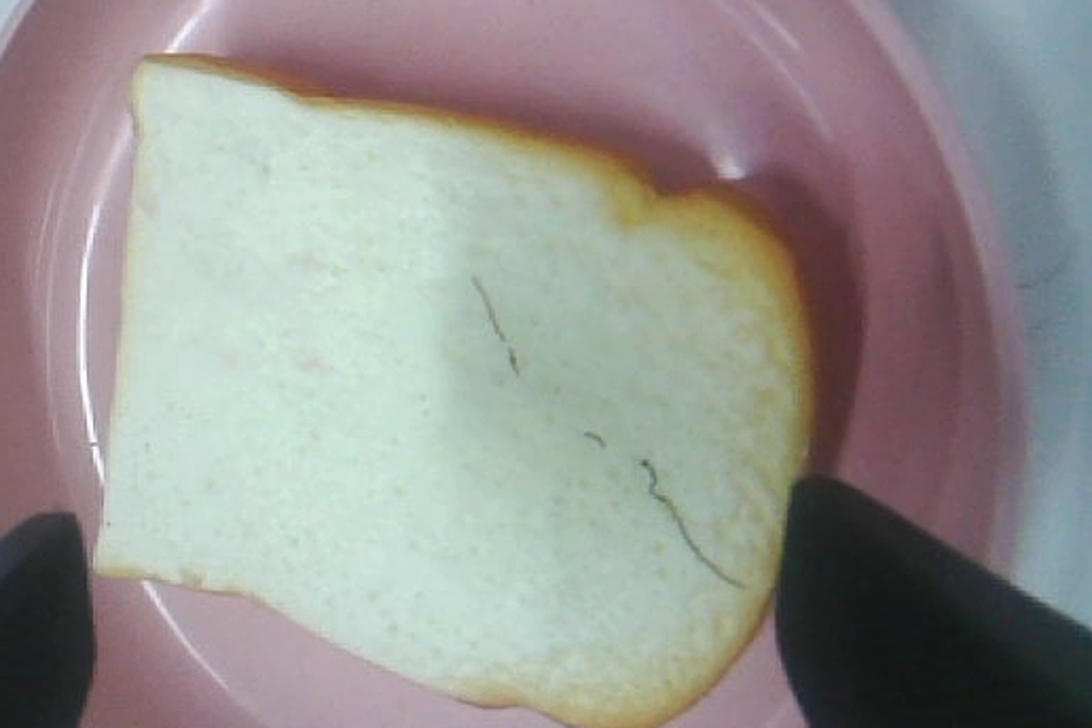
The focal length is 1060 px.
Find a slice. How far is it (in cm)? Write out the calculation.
Location: (464, 394)
Edge pixels: (373, 662), (504, 127)
Span in pixels = √((504 − 373)² + (662 − 127)²) = 551 px
True span ≈ 10.1 cm
Distance = focal length × true span / span in pixels = 1060 × 10.1 / 551 = 19.4 cm
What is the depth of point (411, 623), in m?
0.192
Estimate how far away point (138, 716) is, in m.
0.234
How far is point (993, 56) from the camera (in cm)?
16.9
